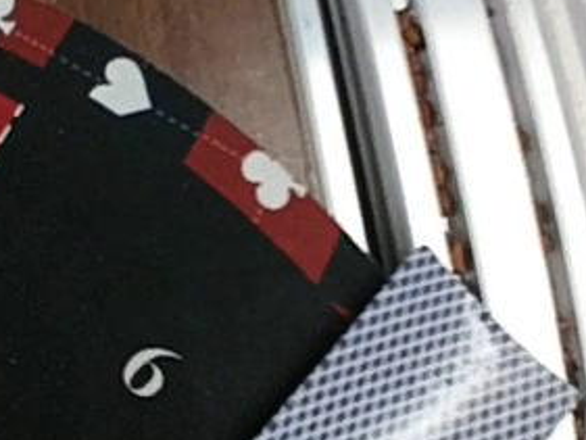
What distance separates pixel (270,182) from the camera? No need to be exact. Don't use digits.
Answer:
one hundred seventy millimetres
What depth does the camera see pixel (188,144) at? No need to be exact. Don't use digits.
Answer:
one hundred sixty-seven millimetres
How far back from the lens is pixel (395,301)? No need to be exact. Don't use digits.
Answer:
one hundred sixty-six millimetres
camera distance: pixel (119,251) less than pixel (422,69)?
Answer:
yes
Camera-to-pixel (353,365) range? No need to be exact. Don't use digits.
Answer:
one hundred sixty-three millimetres
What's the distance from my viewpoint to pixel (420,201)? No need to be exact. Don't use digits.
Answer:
one hundred eighty-one millimetres
